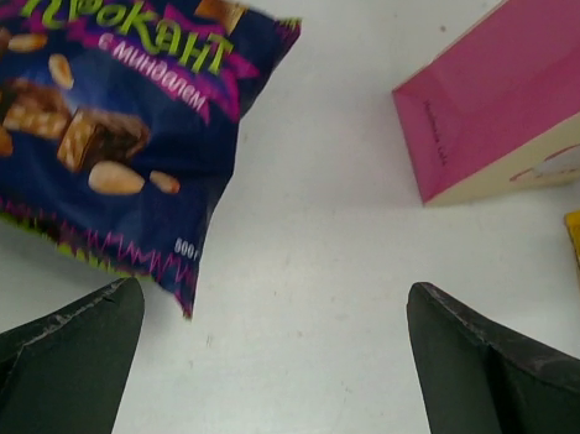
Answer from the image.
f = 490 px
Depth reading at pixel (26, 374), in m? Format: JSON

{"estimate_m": 0.086}

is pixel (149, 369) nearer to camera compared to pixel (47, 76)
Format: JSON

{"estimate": false}

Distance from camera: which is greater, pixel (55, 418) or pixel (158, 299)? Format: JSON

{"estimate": "pixel (158, 299)"}

